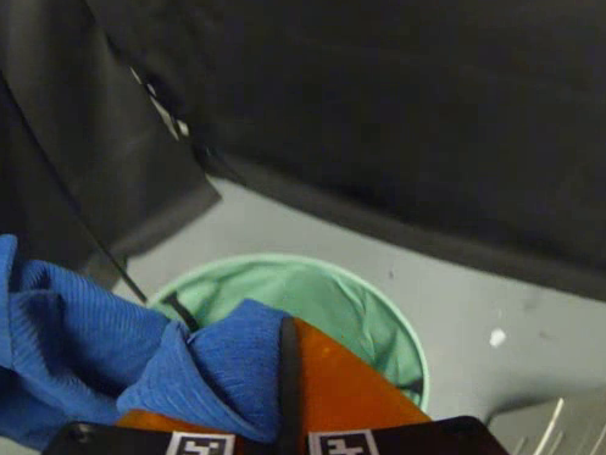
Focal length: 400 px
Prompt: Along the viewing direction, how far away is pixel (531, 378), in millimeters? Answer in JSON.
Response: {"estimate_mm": 746}

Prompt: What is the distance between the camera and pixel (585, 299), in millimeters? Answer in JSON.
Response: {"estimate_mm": 825}

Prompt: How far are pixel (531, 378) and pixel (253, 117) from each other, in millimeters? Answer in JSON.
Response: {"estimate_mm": 947}

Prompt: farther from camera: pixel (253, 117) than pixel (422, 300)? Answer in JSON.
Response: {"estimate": false}

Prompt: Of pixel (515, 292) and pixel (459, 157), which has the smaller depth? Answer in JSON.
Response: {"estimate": "pixel (459, 157)"}

